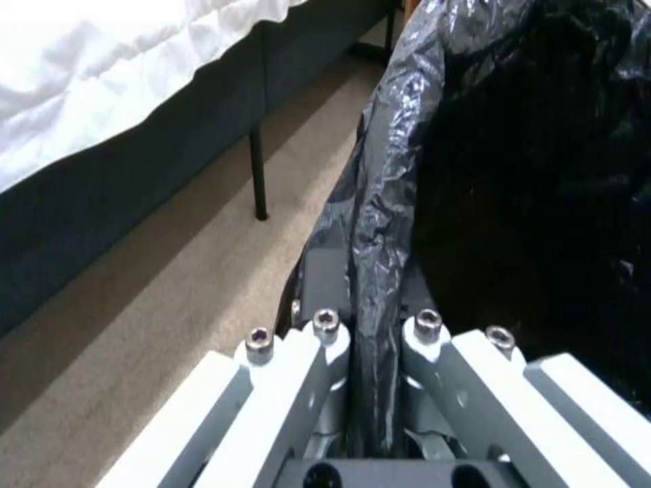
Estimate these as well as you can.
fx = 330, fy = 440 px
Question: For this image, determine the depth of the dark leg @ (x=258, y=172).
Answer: Maybe 71.5 cm.

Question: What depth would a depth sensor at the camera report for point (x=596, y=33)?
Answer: About 15.1 cm.

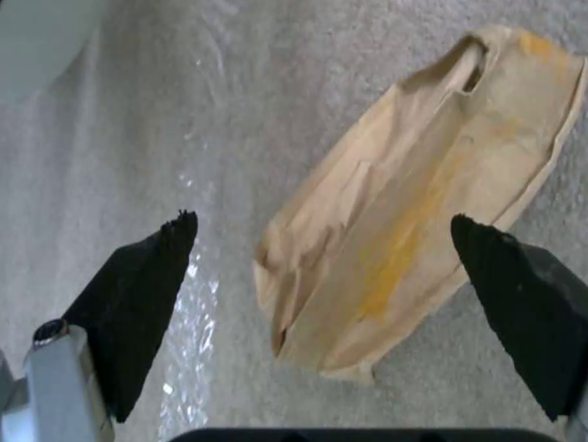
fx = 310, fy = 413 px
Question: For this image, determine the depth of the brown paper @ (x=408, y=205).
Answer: Maybe 15.8 cm.

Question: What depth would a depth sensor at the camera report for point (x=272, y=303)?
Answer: About 16.9 cm.

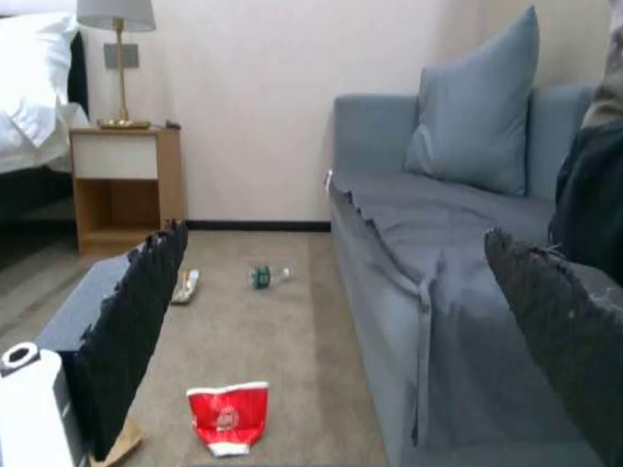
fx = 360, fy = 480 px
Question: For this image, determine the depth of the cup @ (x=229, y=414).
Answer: Maybe 73.7 cm.

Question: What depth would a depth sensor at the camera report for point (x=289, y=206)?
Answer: About 205.1 cm.

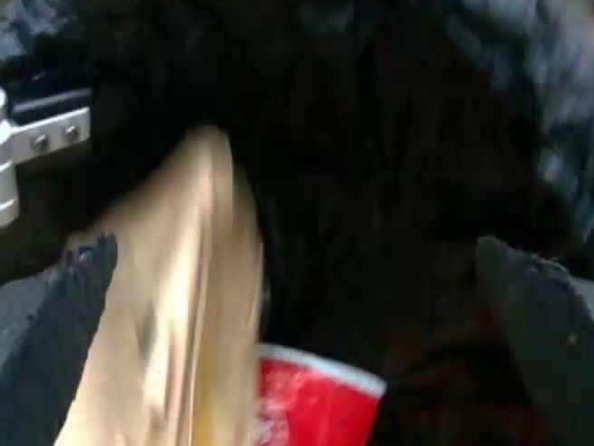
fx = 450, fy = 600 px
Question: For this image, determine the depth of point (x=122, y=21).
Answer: Maybe 15.1 cm.

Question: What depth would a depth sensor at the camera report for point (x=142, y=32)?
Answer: About 16.1 cm.

